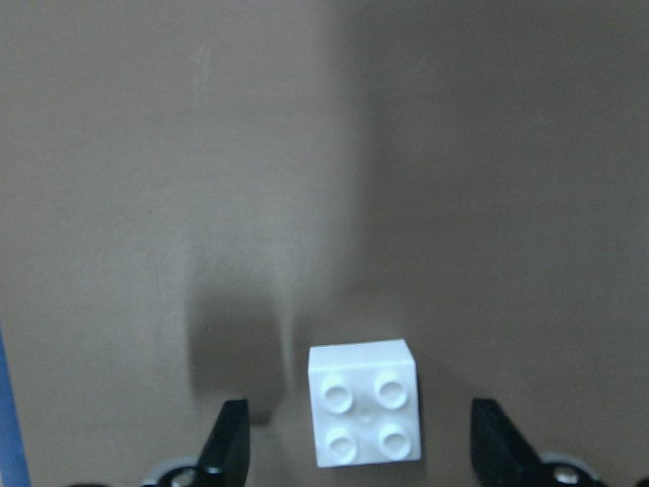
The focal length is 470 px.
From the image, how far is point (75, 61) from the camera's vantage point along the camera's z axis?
0.146 m

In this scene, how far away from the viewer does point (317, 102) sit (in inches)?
5.85

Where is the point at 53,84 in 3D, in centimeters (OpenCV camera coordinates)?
(-8.6, -5.1, 14.7)

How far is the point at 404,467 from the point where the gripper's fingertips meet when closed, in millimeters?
26

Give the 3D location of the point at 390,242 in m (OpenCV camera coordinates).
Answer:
(0.021, -0.001, 0.154)

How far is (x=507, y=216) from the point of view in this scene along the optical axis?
0.153 metres

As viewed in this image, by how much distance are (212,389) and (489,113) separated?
0.423 feet

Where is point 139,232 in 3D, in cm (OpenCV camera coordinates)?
(-6.1, -0.4, 15.3)

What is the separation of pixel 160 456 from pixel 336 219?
102mm

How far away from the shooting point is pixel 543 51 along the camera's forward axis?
147 mm

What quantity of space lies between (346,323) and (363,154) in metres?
0.056

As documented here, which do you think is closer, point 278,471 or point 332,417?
point 332,417

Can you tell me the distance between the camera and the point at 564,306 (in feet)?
0.516

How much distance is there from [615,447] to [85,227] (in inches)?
7.69

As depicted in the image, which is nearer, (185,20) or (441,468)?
(185,20)

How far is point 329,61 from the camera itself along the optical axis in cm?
14.7

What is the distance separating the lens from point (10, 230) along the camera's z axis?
153 millimetres

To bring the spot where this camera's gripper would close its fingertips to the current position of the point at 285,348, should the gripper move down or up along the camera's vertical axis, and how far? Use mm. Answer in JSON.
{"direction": "up", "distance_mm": 23}

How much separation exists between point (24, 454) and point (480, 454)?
15.4 centimetres

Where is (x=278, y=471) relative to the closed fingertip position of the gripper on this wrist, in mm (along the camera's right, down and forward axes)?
(-30, 22, 5)

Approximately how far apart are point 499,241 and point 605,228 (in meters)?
0.035

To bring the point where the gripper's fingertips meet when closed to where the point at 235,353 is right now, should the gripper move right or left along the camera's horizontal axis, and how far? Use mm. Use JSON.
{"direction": "left", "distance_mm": 43}

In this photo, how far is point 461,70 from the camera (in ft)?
0.484

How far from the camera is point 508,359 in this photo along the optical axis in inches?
6.29
